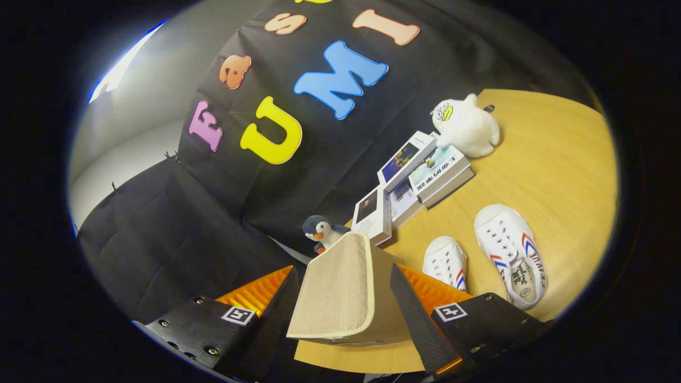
### What is the depth separation between the surface at (395, 245) and the surface at (232, 174), the farther of the two?
About 521 mm

### How much is the distance from the surface at (289, 140) to the surface at (351, 220)?
About 577 mm

### closest to cam between the surface at (393, 236) and the surface at (417, 110)?
The surface at (393, 236)

### What is the distance between the camera and the surface at (289, 140)?
About 885 mm

### Camera distance of the surface at (194, 190)?
About 1000 mm

### Report the point-to-point distance between the surface at (395, 245) and the surface at (393, 236).
About 43 mm

### distance camera the surface at (351, 220)
About 996 mm

